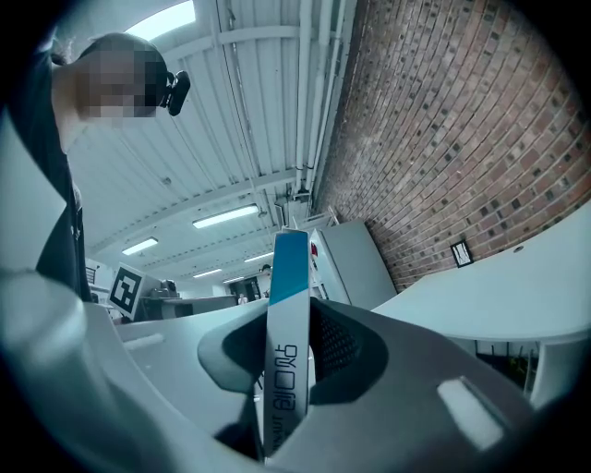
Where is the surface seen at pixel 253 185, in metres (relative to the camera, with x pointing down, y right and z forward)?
(-0.748, -0.664, 2.157)

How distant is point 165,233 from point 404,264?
4.287m

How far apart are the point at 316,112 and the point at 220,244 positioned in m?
3.873

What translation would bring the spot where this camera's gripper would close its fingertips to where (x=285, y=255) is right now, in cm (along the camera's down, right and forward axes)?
(-3.7, 0.1, -1.3)

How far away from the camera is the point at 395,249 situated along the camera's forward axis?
1137 mm

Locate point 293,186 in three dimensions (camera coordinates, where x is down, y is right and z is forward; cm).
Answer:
(-82.5, -2.1, 247.7)

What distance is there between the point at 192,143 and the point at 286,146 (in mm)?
1335

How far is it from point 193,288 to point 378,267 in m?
5.559

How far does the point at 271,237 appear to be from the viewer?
4.176 meters

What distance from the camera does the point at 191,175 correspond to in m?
1.787

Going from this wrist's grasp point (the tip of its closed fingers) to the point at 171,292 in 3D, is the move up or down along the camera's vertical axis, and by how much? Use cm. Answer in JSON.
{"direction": "down", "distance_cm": 5.4}

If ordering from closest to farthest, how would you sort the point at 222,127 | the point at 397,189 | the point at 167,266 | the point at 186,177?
the point at 397,189
the point at 222,127
the point at 186,177
the point at 167,266

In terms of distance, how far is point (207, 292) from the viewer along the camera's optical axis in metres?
4.158

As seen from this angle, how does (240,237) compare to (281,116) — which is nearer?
(281,116)

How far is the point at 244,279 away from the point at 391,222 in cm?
477.8

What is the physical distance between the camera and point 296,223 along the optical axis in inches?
79.49

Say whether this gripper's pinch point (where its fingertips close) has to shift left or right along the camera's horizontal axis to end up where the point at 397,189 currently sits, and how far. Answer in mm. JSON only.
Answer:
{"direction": "right", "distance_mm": 838}

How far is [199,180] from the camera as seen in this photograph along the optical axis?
192.3 centimetres

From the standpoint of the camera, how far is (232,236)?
380.6cm

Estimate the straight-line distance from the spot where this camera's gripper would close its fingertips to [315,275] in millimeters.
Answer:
1764

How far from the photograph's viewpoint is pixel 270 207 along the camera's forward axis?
317.1cm

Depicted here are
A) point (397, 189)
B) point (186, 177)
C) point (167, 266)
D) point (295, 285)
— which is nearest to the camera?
point (295, 285)

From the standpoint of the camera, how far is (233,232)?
361.9 centimetres

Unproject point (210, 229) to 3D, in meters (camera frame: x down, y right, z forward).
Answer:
(-0.040, -2.085, 3.147)

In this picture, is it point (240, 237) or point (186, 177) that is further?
point (240, 237)

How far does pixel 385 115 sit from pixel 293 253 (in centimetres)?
132.3

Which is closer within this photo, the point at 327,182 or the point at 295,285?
the point at 295,285
